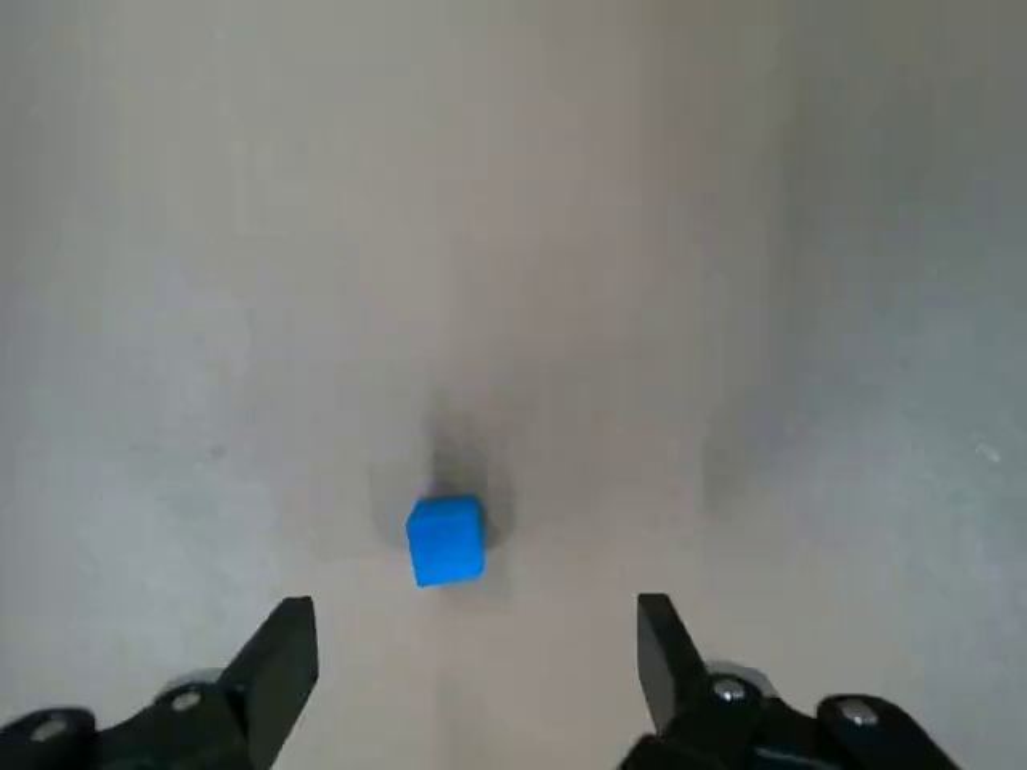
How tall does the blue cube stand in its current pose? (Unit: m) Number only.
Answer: 0.024
